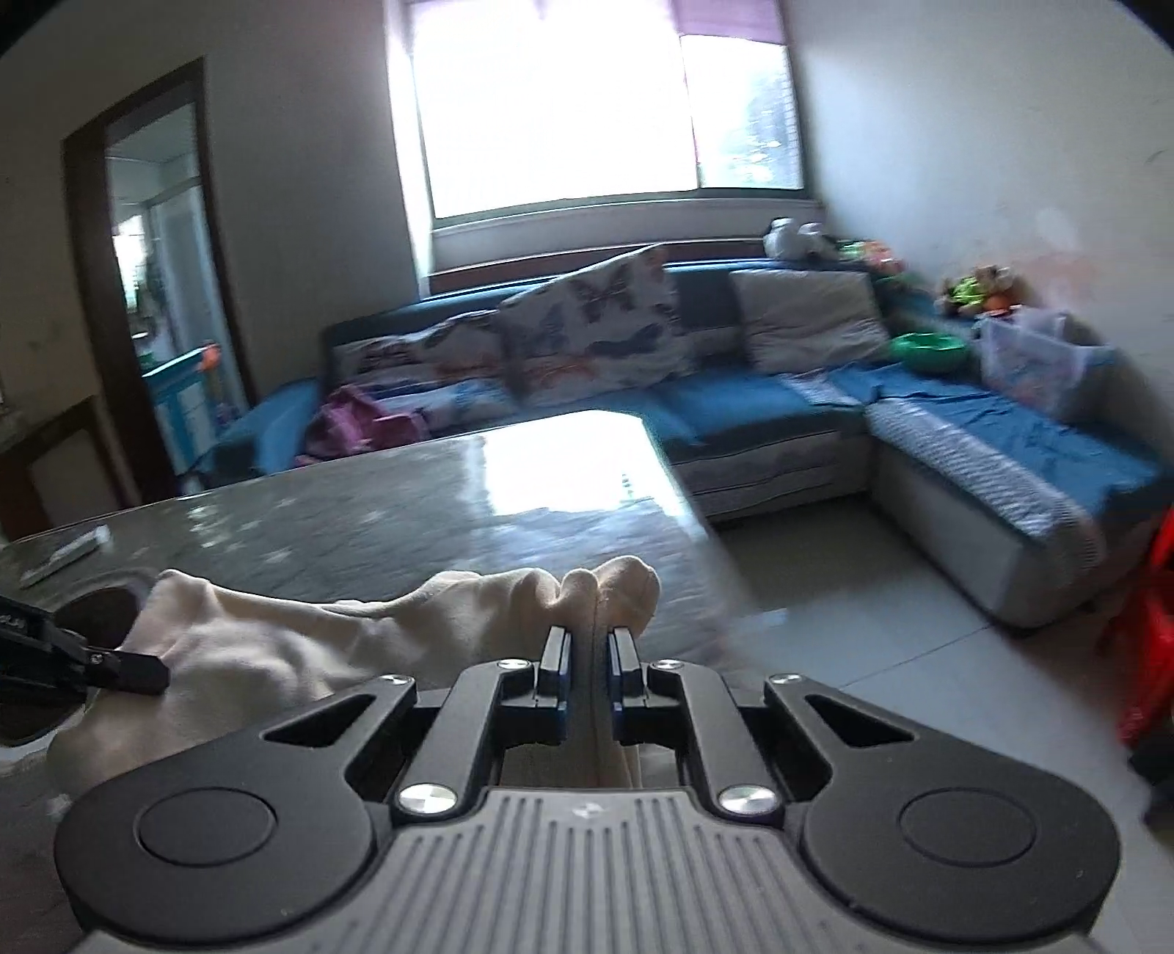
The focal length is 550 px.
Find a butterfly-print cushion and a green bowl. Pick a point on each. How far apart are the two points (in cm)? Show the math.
Butterfly-print cushion: at (596, 329), depth ≈ 180.9 cm
Green bowl: at (927, 352), depth ≈ 153.4 cm
Difference across the image ≈ 112.2 cm
Depth difference = 180.9 − 153.4 = 27.5 cm
Distance = √(difference across the image² + depth difference²) = √(112.2² + 27.5²) = 115.5 cm
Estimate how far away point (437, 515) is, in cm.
46.3
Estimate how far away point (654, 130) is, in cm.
232.8
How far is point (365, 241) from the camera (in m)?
1.773
